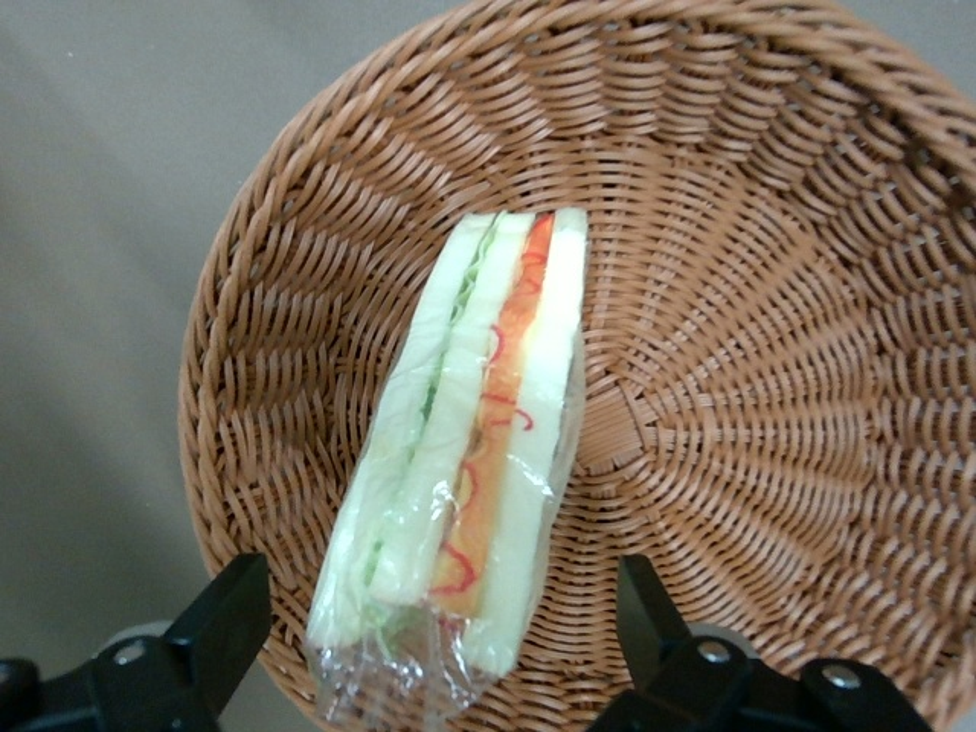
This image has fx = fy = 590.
Q1. If a photographer sorted just the sandwich and the basket weave into near and far layers, would the basket weave go in the foreground or the background?
A1. the background

Q2. With y measured upward from the image's bottom edge, is the y of the basket weave less than the y of the sandwich?
A2. no

Q3. If you rotated this photo by 180 degrees, would the basket weave be the higher of the two, compared with the sandwich?
A3. no

Q4. From the camera's own point of view, is the basket weave toward its right or left?
A4. right

Q5. Dragging the basket weave to the left in the image: away from the centre or toward the centre?
A5. toward the centre

Q6. If a depth map placed the sandwich at the distance where the basket weave really is, would the mapped distance for the sandwich be too high or too low?
A6. too high

